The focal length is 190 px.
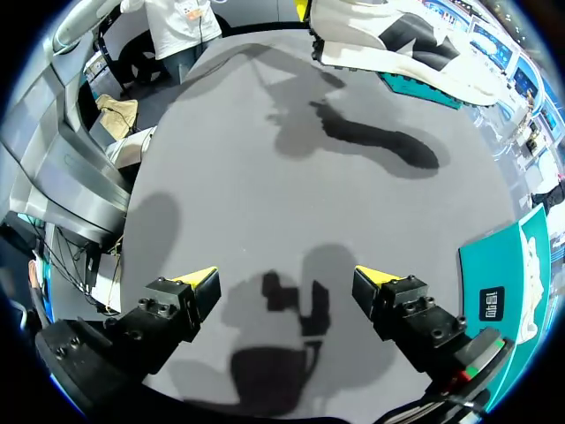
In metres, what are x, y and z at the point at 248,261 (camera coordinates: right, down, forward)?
(-0.050, 0.076, 0.236)

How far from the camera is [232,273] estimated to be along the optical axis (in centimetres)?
23.0

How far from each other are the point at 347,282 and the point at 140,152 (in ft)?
2.922

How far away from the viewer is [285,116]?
337 mm

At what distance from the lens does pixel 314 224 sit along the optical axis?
252 millimetres

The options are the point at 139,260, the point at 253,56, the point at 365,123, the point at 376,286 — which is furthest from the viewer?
the point at 253,56

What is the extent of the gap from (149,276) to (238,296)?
0.523ft

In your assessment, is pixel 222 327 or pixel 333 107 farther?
pixel 333 107

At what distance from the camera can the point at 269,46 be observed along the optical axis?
0.512 m

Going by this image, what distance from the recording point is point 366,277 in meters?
0.093

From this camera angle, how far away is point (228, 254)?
9.46 inches

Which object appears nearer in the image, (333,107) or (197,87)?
(333,107)

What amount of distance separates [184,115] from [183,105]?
0.050 m

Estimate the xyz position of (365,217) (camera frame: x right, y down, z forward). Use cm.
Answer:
(11.2, 2.0, 25.2)

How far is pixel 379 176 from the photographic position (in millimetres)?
276

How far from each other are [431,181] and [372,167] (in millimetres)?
126

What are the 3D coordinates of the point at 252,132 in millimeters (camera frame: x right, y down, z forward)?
(-62, -132, 324)

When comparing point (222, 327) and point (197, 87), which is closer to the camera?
point (222, 327)

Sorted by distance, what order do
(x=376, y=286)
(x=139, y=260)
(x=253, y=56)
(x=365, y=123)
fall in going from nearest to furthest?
(x=376, y=286), (x=139, y=260), (x=365, y=123), (x=253, y=56)

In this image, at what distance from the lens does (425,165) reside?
28.2 cm

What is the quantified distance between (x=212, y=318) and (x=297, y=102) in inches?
16.33

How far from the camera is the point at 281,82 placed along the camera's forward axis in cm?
39.0

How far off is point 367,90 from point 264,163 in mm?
331
